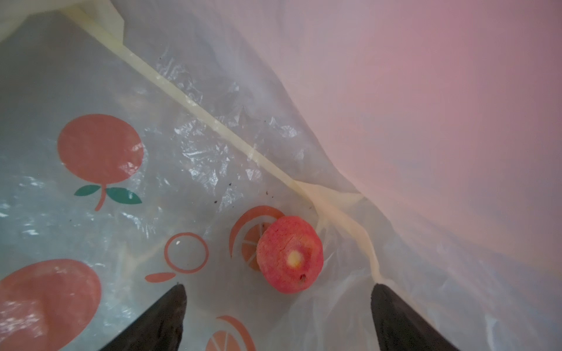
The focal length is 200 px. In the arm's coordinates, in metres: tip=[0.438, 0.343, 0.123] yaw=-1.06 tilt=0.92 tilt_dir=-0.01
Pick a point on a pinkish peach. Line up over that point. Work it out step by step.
Pinkish peach: pixel (289, 253)
Going straight down, the gripper lands at: (217, 269)
Gap right in the image ≈ 0.047 m
Gap up in the image ≈ 0.014 m
Image right, in the arm's axes = (cos(yaw), sin(yaw)) = (cos(-1.06), sin(-1.06)) = (0.489, -0.872)
Image up, in the arm's axes = (-sin(yaw), cos(yaw)) = (0.872, 0.489)
Move = gap right × image right + gap up × image up = 0.047 × (0.489, -0.872) + 0.014 × (0.872, 0.489) = (0.035, -0.034) m
New position = tip + move = (0.438, 0.343) + (0.035, -0.034) = (0.473, 0.309) m
Distance to move = √(0.035² + (-0.034)²) = 0.049 m
Lined up before moving (within 0.02 m)? 0.049 ≥ 0.02, so no
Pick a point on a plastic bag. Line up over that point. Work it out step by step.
Plastic bag: pixel (212, 136)
Going straight down, the gripper lands at: (217, 269)
Gap right in the image ≈ -0.018 m
Gap up in the image ≈ 0.117 m
Image right, in the arm's axes = (cos(yaw), sin(yaw)) = (cos(-1.06), sin(-1.06)) = (0.489, -0.872)
Image up, in the arm's axes = (-sin(yaw), cos(yaw)) = (0.872, 0.489)
Move = gap right × image right + gap up × image up = -0.018 × (0.489, -0.872) + 0.117 × (0.872, 0.489) = (0.093, 0.073) m
New position = tip + move = (0.438, 0.343) + (0.093, 0.073) = (0.531, 0.416) m
Distance to move = √(0.093² + 0.073²) = 0.118 m
Lined up before moving (within 0.02 m)? 0.118 ≥ 0.02, so no
